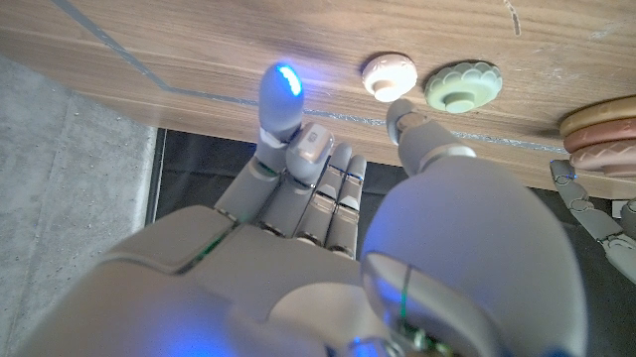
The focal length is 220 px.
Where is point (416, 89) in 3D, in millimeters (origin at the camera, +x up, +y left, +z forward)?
(97, -103, 239)

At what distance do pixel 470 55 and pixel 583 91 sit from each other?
0.12 metres

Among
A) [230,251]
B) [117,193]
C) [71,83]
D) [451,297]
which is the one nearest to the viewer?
[451,297]

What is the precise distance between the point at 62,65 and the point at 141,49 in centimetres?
17.7

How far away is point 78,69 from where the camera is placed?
1.022ft

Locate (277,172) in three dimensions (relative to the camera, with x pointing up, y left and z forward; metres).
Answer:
(0.006, 0.021, 0.108)

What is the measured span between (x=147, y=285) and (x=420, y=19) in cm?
20.3

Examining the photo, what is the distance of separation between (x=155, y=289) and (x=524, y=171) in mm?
643

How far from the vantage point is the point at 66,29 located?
227mm

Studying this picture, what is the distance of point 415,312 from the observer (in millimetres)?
45

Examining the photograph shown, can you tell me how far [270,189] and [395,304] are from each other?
0.07m

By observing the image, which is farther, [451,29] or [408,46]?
[408,46]

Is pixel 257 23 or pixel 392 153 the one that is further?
pixel 392 153

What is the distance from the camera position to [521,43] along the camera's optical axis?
165 millimetres

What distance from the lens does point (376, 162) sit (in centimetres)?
58.6

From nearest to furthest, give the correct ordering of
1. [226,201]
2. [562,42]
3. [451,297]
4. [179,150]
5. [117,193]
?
[451,297] < [226,201] < [562,42] < [117,193] < [179,150]

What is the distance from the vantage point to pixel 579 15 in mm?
139

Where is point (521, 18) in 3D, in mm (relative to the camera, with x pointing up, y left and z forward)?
(103, -133, 146)

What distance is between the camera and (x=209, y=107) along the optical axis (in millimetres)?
379

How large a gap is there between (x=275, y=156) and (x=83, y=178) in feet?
1.86

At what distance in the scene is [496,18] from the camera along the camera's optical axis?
0.488 ft

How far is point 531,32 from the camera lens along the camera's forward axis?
0.510 feet

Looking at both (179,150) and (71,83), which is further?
(179,150)
